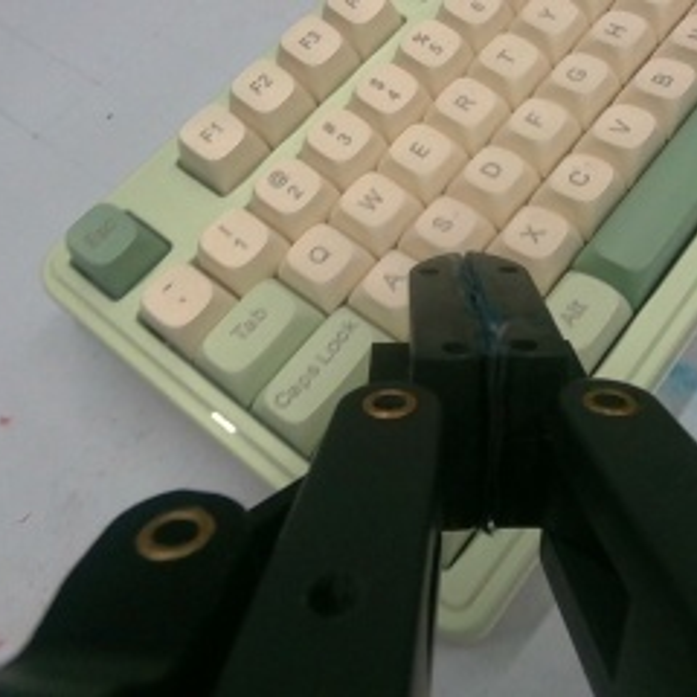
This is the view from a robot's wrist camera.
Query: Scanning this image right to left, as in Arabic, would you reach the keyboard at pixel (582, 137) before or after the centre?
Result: before
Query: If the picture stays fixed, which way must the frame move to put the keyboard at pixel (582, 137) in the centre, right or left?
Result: right
